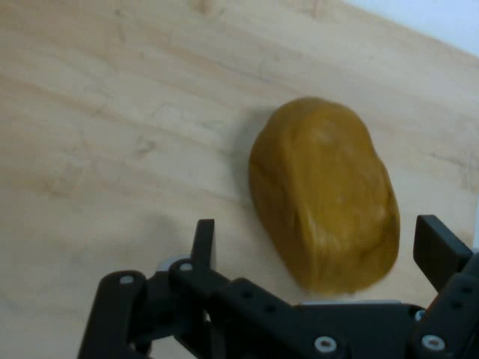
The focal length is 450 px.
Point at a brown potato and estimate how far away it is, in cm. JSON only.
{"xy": [323, 204], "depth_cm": 19.2}
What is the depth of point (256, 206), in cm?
22.5
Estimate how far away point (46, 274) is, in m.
0.199
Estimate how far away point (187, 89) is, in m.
0.245
